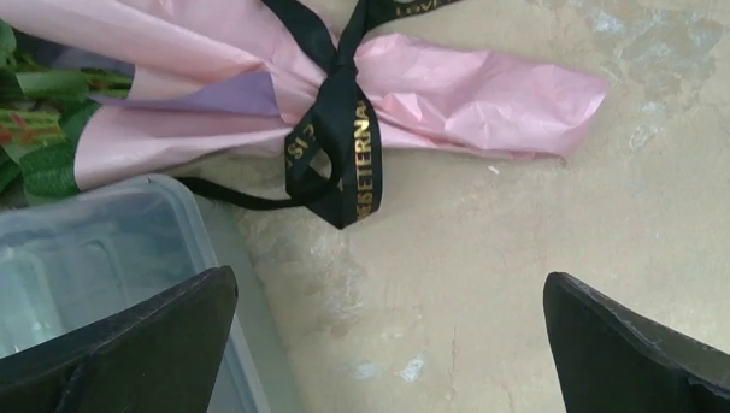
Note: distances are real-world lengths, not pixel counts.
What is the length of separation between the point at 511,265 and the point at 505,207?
4.4 cm

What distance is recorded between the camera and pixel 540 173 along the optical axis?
38.0 cm

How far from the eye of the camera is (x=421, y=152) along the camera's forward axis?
1.263ft

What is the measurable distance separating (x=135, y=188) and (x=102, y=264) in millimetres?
51

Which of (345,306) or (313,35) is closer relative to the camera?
(313,35)

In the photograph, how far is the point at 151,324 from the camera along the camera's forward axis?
105mm

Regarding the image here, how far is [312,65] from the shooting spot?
0.33 metres

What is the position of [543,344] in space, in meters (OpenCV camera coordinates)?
(0.136, 0.105, 0.385)

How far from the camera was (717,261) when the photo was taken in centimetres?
37.3

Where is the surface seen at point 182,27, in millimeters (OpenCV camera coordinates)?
(-114, -113, 335)

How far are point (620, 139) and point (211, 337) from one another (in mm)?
344

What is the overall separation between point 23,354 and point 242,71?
251 millimetres

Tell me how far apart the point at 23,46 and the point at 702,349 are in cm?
42.5

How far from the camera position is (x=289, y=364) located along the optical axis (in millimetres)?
398

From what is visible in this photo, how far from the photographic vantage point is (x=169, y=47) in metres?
0.31

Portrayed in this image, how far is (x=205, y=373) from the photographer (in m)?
0.13

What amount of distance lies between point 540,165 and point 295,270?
199 mm

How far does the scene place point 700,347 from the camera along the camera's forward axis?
0.08 metres

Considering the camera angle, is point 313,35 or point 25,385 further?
point 313,35

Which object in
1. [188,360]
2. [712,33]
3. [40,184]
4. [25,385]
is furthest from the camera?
[712,33]

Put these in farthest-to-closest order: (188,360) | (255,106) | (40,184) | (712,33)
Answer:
1. (712,33)
2. (40,184)
3. (255,106)
4. (188,360)

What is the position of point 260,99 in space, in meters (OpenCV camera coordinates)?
(-0.059, -0.062, 0.303)

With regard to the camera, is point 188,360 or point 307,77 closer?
point 188,360
